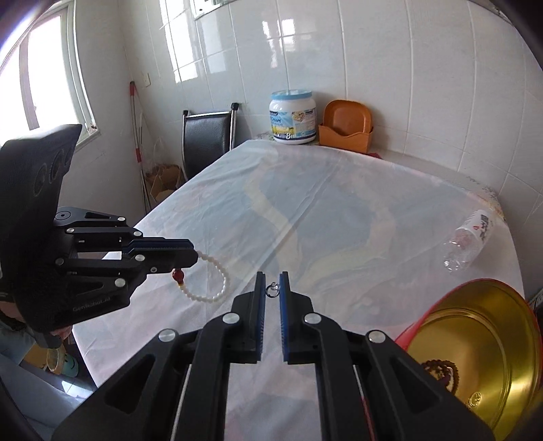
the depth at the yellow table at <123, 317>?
no yellow table in view
